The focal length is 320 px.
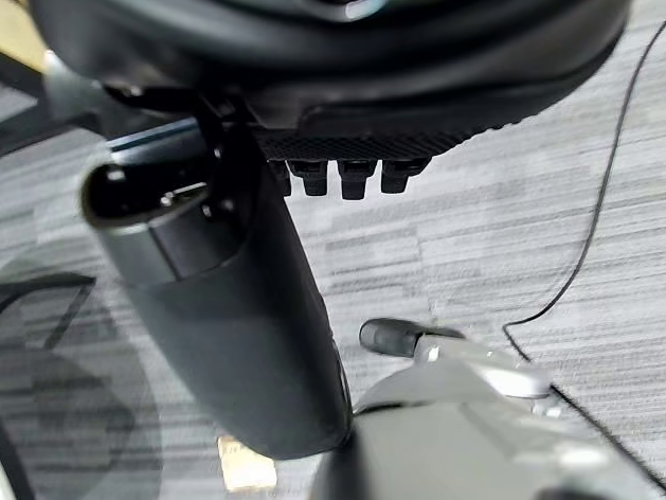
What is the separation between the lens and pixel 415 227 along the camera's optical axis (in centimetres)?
59.7

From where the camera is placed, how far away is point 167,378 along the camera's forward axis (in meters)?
0.680

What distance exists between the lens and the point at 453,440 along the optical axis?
116 millimetres

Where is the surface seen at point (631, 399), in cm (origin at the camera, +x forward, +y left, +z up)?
(52.3, -50.3, -25.3)

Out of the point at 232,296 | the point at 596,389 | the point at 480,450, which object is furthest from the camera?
the point at 596,389

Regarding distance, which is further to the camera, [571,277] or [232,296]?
[571,277]

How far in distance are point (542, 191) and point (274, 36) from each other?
64.4 centimetres

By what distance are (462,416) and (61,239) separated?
930 millimetres

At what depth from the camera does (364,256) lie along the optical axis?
24.14 inches

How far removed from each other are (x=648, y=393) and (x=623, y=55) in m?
0.571

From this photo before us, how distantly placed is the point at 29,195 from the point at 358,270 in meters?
0.820

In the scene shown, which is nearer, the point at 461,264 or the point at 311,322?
the point at 311,322

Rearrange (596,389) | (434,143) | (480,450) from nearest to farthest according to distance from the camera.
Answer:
1. (434,143)
2. (480,450)
3. (596,389)

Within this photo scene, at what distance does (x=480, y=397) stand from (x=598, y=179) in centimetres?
58.0

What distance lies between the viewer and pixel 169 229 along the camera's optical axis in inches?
1.69

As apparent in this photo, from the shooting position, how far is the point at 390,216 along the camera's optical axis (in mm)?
606

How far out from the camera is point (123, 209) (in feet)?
0.171

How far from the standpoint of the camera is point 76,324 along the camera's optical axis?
0.730m

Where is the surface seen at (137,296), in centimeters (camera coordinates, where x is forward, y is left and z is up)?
(5.0, 3.1, -0.7)

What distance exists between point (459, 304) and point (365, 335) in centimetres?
18.1

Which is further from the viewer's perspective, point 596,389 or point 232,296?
point 596,389

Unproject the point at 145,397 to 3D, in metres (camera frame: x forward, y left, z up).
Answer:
(0.690, 0.410, -0.323)

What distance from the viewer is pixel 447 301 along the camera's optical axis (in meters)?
0.583
